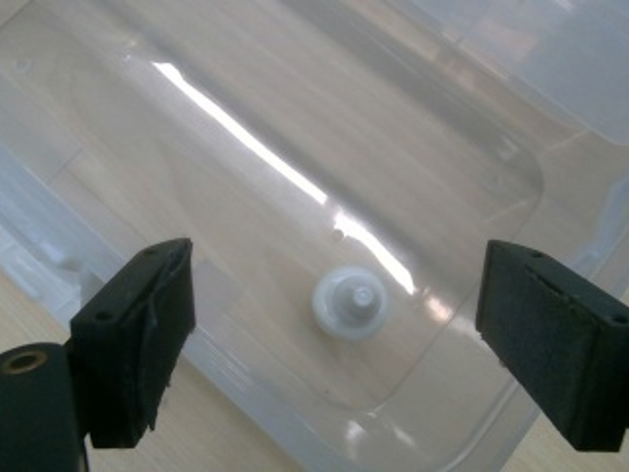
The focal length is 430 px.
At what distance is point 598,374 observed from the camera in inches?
2.72

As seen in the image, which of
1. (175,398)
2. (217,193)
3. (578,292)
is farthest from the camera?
(217,193)

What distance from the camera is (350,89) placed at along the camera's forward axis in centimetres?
24.5

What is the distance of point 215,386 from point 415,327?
105 mm

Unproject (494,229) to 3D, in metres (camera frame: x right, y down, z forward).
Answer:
(0.096, -0.004, 0.232)

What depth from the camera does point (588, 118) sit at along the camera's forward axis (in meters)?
0.25

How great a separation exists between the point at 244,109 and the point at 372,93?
73mm

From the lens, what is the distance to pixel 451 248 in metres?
0.23

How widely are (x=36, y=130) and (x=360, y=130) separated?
0.18m

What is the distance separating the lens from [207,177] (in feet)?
0.76

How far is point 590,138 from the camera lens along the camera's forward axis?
24.4 centimetres

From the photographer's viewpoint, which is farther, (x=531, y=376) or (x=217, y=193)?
(x=217, y=193)

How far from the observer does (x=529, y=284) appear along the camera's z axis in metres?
0.09

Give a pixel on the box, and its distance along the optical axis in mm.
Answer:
(57, 207), 131 mm

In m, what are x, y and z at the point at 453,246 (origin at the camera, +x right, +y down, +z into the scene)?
(0.073, 0.006, 0.229)

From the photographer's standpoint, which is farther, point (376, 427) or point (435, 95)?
point (435, 95)

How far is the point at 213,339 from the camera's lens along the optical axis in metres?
0.21

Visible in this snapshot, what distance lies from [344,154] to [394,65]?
0.203 feet
